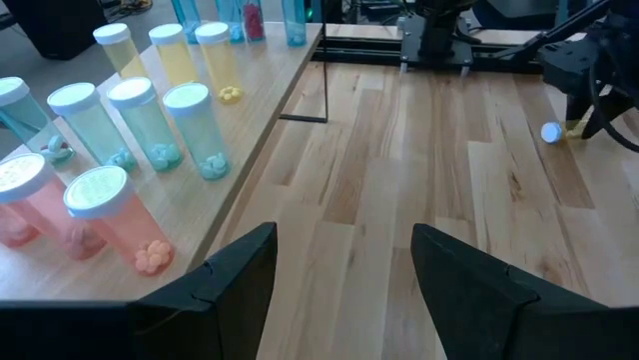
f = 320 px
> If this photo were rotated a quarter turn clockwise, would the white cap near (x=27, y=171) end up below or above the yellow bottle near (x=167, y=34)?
above
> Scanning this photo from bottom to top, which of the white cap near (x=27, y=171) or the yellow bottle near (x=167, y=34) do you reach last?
the yellow bottle
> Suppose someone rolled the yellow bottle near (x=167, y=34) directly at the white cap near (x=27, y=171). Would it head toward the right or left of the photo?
left
